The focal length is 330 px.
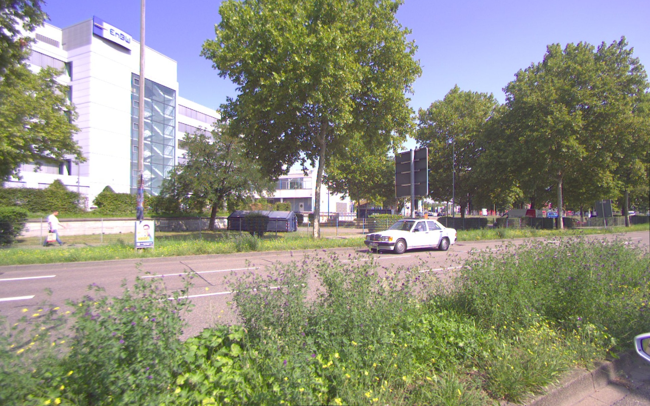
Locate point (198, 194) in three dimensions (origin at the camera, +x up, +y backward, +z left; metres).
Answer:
(0.84, -27.06, 10.50)

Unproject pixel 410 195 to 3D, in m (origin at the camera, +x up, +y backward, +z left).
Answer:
(0.56, -19.55, -4.88)

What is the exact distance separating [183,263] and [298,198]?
69539 mm

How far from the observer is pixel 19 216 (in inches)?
687

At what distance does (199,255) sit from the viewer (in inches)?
457

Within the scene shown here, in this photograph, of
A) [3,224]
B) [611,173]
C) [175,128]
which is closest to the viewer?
[3,224]

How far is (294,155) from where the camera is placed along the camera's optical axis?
67.8ft

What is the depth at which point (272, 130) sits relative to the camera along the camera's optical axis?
14891 mm

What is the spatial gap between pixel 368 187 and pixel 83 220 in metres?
31.5

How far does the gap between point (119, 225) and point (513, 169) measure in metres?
33.0

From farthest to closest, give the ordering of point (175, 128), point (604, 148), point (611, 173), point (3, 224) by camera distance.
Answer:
point (175, 128) → point (611, 173) → point (604, 148) → point (3, 224)

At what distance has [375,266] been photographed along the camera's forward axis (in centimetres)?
899

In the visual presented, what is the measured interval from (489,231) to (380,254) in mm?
12792

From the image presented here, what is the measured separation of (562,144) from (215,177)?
87.7 feet

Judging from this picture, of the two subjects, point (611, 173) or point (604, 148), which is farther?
point (611, 173)

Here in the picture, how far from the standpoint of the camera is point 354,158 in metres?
41.6

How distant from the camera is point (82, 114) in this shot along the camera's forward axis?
164 ft

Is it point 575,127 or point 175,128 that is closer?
point 575,127

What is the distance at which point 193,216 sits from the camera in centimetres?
3389

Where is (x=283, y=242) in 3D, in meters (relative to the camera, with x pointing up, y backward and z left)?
(-1.48, -13.90, 1.82)

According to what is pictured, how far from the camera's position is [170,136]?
64.0m

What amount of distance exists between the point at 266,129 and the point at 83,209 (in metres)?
18.6

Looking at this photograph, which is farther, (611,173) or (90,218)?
(611,173)
